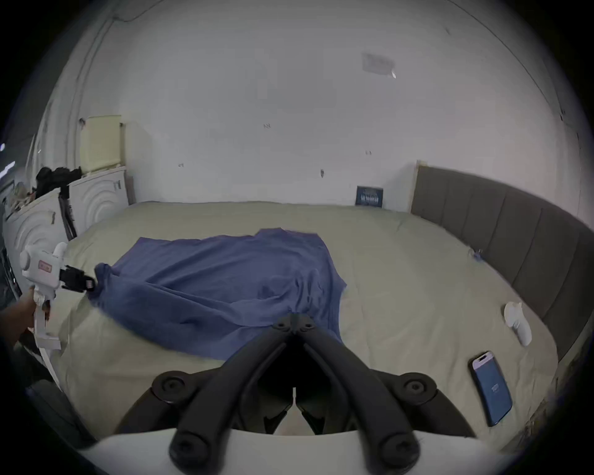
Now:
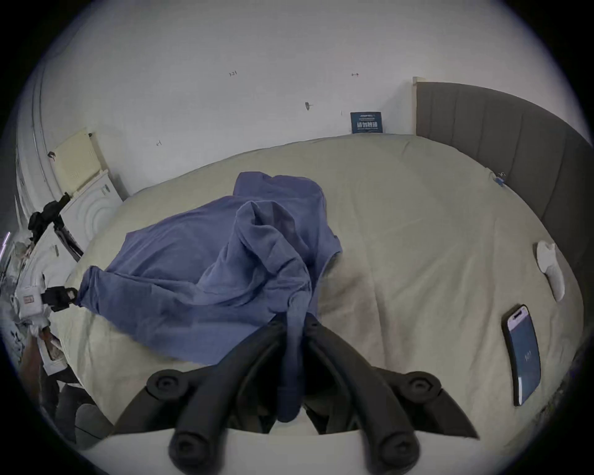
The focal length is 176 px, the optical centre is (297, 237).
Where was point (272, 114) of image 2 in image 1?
[290, 173]
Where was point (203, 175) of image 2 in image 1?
[217, 210]
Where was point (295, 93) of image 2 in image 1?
[315, 159]
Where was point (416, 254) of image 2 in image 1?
[398, 312]
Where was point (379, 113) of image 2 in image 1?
[381, 190]
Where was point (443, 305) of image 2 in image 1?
[416, 349]
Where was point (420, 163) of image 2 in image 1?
[410, 240]
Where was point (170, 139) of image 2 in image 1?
[193, 164]
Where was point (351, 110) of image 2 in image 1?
[358, 184]
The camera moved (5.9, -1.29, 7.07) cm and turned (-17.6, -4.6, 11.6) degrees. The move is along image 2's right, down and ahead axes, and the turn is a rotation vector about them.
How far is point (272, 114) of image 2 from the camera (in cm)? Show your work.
Match in image 1: (290, 173)
Lens distortion: too large to triangulate
Depth by eye: about 77.8 cm
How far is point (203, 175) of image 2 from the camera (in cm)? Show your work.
Match in image 1: (217, 210)
Lens distortion: too large to triangulate
Depth by eye: about 72.9 cm
